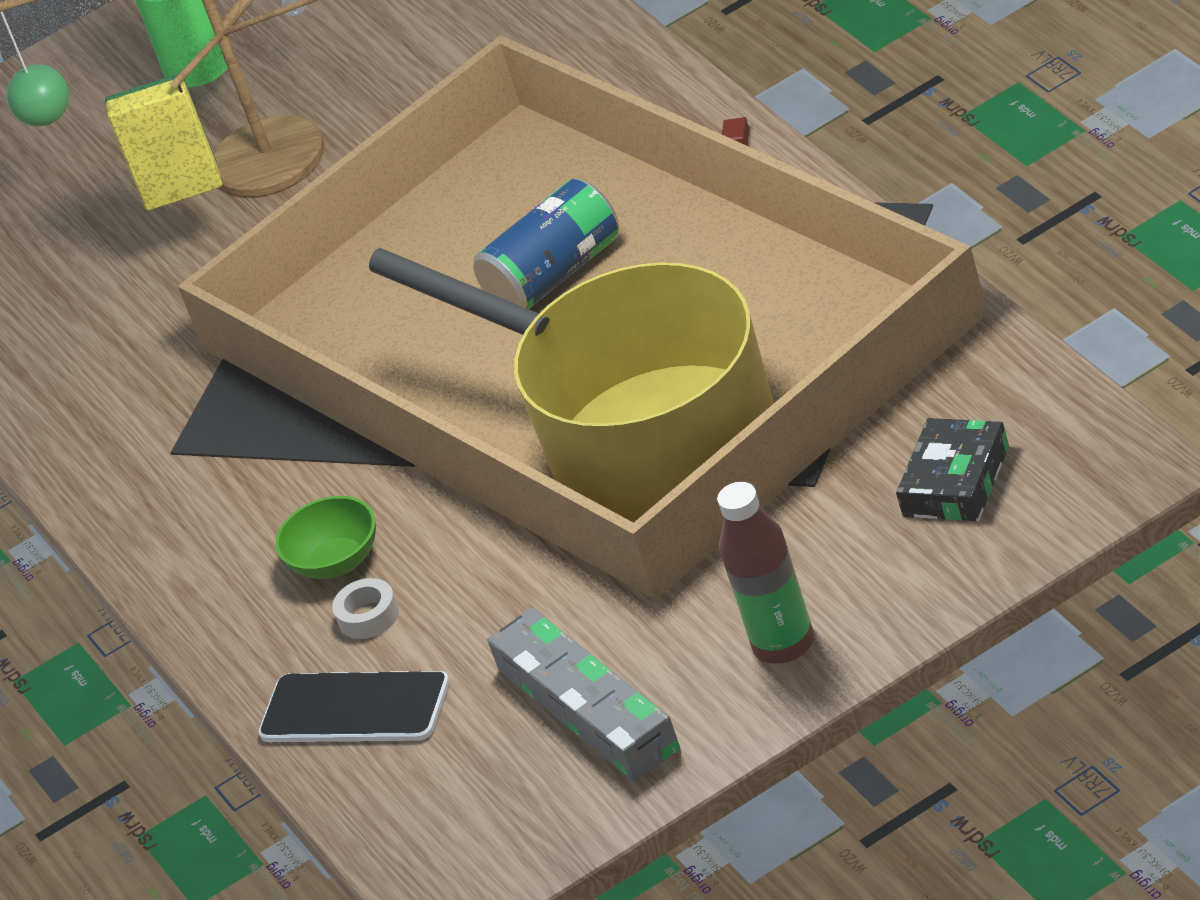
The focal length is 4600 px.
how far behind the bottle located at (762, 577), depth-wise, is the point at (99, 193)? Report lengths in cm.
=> 76
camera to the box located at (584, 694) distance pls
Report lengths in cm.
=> 360
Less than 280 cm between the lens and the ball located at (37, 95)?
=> No.
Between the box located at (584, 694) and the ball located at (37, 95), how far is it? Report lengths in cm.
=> 92
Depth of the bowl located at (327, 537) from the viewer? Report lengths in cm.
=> 386
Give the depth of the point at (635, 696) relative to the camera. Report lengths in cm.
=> 358
